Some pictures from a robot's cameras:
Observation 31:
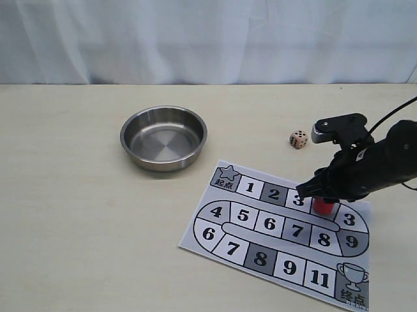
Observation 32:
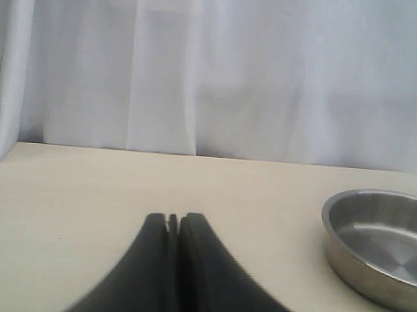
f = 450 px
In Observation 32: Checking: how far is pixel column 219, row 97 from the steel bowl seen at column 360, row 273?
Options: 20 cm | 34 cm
34 cm

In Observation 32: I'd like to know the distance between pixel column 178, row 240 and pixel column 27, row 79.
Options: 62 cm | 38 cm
62 cm

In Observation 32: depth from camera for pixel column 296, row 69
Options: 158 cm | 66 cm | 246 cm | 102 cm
66 cm

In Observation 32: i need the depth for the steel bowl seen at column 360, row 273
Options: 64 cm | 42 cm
42 cm

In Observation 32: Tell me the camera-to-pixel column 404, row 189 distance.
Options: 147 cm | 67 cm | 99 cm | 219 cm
67 cm

